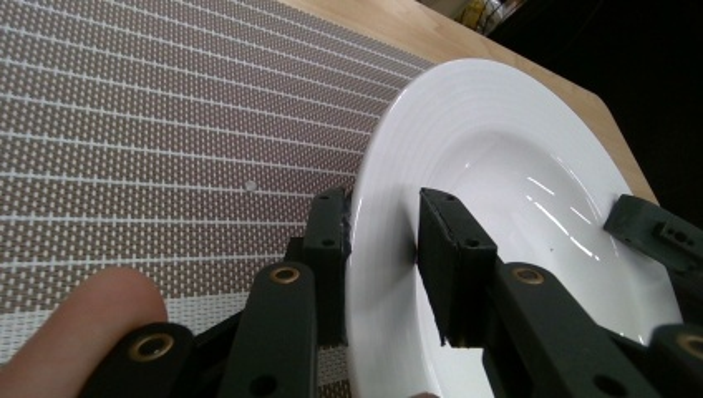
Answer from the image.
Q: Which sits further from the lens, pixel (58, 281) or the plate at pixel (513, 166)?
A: plate at pixel (513, 166)
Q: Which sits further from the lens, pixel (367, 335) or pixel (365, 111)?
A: pixel (365, 111)
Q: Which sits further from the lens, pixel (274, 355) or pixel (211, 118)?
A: pixel (211, 118)
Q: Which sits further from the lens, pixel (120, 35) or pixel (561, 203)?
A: pixel (561, 203)
